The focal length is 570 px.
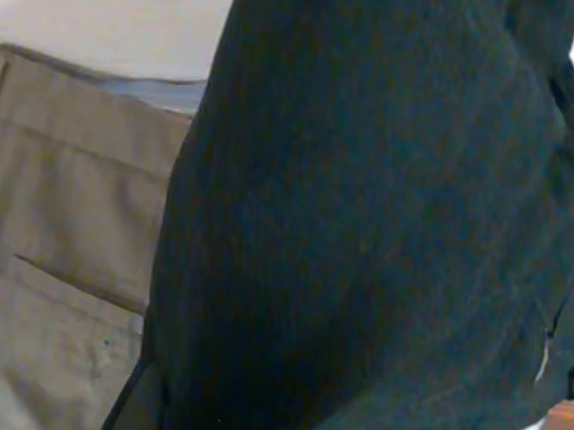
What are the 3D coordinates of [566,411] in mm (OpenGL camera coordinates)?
(126, -90, -284)

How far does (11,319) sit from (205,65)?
0.546 ft

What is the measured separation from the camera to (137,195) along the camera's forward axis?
0.945 ft

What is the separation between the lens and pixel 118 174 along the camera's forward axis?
29.1 centimetres

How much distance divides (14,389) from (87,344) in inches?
1.68

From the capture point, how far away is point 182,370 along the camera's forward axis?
9.1cm

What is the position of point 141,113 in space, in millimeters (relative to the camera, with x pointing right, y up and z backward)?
(-82, 57, -308)

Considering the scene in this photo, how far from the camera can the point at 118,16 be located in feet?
0.854

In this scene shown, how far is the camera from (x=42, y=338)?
26.6cm

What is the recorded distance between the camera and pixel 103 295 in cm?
27.1

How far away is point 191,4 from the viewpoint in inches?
9.75

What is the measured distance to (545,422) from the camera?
0.283 m

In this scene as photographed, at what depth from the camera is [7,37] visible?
285 mm

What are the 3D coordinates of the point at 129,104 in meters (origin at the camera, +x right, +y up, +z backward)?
(-0.090, 0.063, -0.309)
